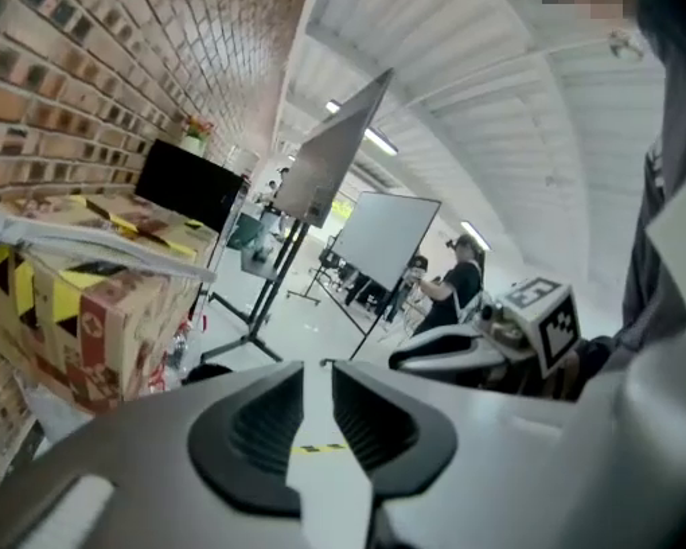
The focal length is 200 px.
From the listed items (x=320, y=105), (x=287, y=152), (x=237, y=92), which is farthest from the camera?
(x=287, y=152)

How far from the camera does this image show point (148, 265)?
0.251 meters

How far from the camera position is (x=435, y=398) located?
0.069 metres

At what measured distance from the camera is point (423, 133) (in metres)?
2.495

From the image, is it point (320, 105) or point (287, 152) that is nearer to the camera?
point (320, 105)

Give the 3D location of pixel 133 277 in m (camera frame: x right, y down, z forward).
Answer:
(-0.304, 0.008, 0.206)

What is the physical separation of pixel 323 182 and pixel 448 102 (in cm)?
223.4

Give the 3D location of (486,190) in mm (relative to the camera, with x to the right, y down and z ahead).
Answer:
(2183, -1224, 2653)

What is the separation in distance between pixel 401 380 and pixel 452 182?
400.6 centimetres

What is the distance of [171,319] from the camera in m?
0.387

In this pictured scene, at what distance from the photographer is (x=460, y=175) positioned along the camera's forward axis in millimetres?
2917

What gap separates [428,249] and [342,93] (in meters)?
3.321

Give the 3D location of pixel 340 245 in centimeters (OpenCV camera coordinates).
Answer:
(-1.6, -27.0, 187.6)

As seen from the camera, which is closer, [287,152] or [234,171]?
[234,171]

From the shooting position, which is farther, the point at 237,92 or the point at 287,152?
the point at 287,152

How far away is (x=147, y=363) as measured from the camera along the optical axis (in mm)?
274

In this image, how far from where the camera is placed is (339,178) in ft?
2.249

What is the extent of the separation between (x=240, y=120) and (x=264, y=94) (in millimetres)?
544

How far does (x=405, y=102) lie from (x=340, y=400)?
105.34 inches

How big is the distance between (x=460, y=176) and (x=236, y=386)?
3.858 m

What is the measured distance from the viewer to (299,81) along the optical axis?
2.321 metres

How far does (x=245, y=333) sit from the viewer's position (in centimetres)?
143.0

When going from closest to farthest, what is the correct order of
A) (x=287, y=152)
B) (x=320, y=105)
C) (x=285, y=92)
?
(x=285, y=92) < (x=320, y=105) < (x=287, y=152)
